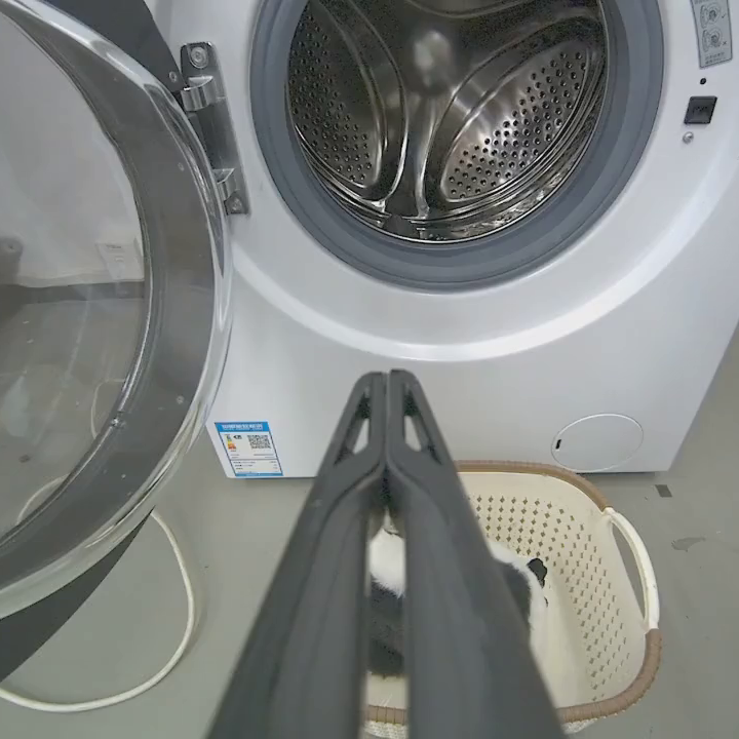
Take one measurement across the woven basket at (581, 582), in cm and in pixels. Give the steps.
Physical span ≈ 22.8 cm
Opposite edges: (532, 464), (632, 704)
Span in the image = sqrt((632 - 532)^2 + (704 - 464)^2) = 260 px
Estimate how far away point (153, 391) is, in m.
0.33
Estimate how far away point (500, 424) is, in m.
0.61
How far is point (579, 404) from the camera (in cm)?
58.7
